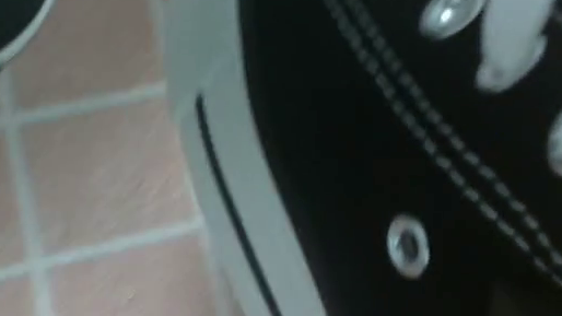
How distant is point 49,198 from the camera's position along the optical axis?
0.270 m

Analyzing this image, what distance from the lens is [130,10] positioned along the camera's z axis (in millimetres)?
283

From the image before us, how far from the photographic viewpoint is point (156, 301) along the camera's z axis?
27.6cm

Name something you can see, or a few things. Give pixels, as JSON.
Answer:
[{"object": "held sneaker", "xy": [465, 124]}]

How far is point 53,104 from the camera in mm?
273

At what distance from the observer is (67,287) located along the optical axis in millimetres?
269

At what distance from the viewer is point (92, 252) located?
0.892 feet

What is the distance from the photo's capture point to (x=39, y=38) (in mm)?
274
